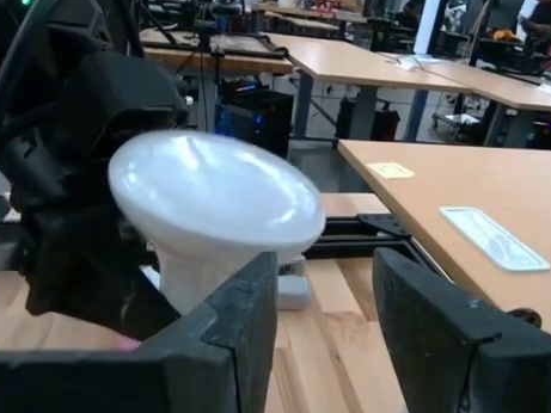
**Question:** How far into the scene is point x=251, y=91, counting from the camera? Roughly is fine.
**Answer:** 85 inches

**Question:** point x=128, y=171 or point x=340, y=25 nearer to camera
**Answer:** point x=128, y=171

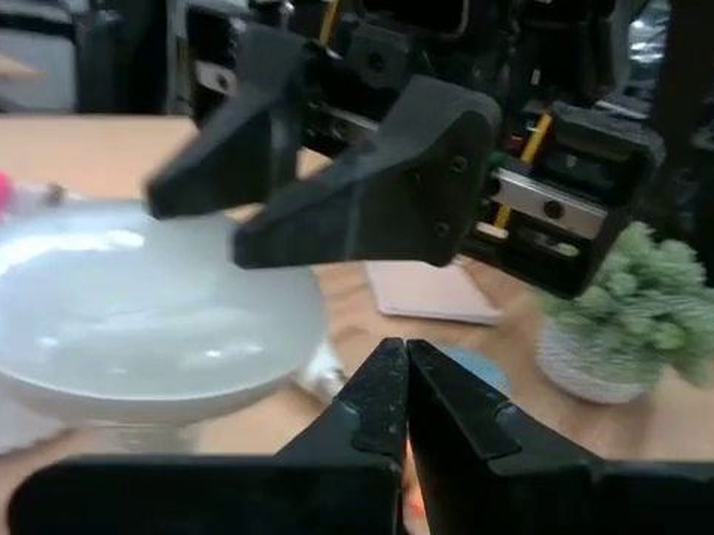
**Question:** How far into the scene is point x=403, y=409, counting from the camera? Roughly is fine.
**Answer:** 3 inches

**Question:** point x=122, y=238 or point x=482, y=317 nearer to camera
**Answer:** point x=122, y=238

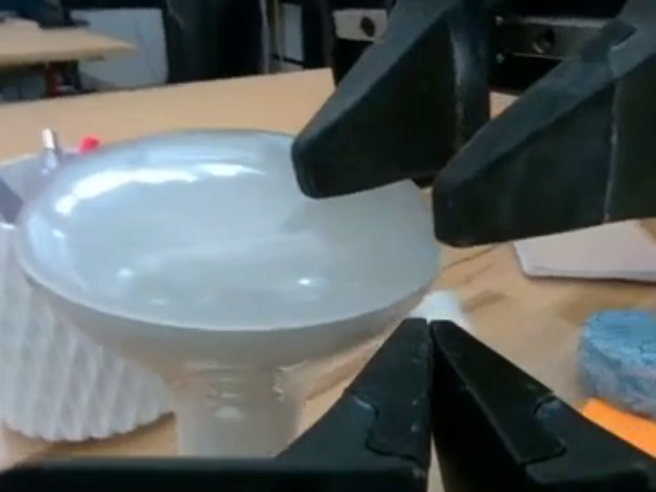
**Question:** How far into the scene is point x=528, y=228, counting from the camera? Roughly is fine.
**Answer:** 4 inches

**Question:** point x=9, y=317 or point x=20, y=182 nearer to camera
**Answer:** point x=9, y=317

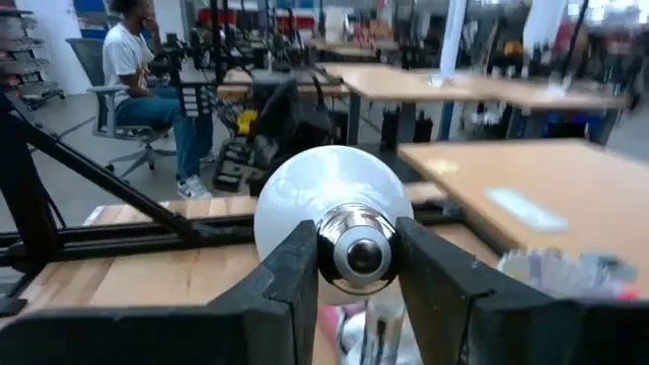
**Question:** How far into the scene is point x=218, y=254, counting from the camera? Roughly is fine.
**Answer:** 20 inches

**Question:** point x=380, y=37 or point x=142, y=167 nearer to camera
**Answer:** point x=142, y=167

